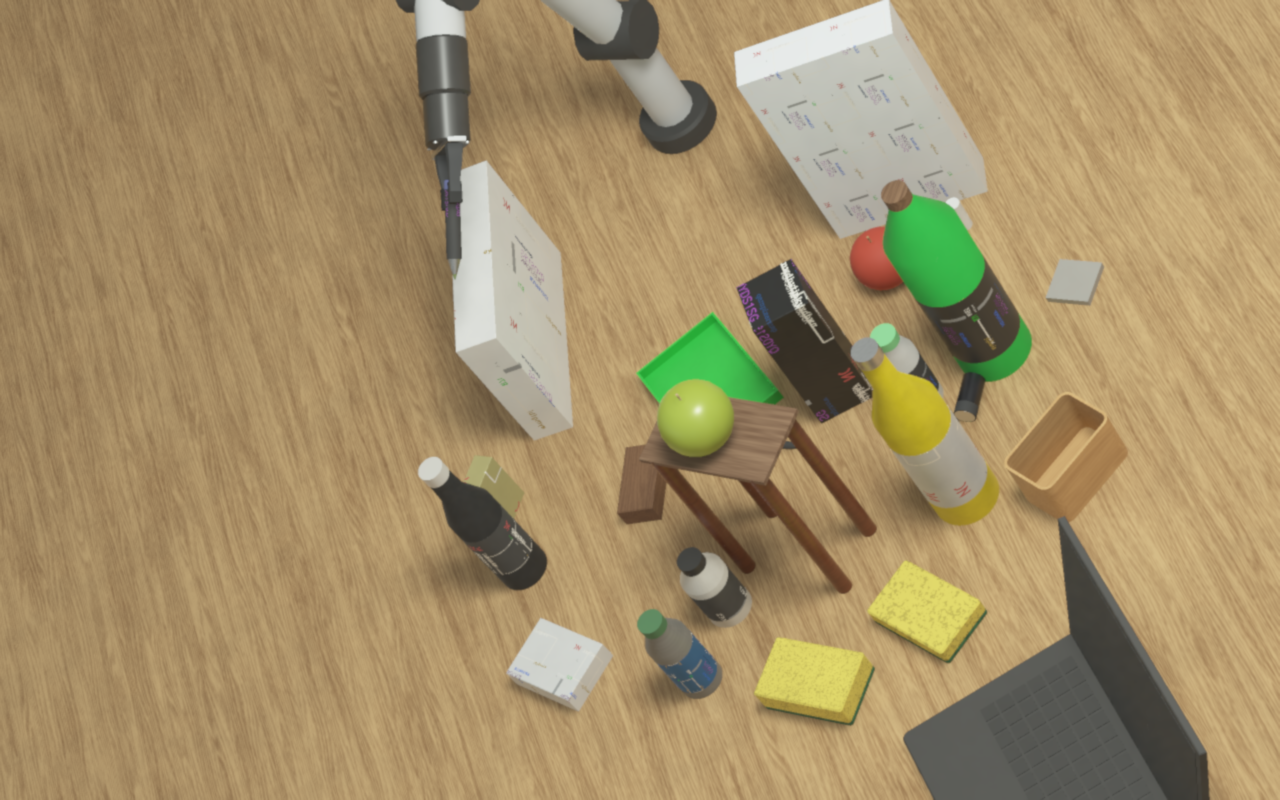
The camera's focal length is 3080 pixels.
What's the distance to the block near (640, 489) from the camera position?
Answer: 3.5 m
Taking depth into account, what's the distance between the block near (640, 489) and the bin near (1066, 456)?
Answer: 0.5 m
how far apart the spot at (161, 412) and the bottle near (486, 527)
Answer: 0.7 m
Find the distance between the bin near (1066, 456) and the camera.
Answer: 3.3 m
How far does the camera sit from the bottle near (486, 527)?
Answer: 3.5 m
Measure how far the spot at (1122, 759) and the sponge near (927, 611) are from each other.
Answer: 0.3 m
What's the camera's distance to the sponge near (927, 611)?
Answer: 3.3 m
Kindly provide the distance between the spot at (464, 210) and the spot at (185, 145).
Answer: 0.7 m
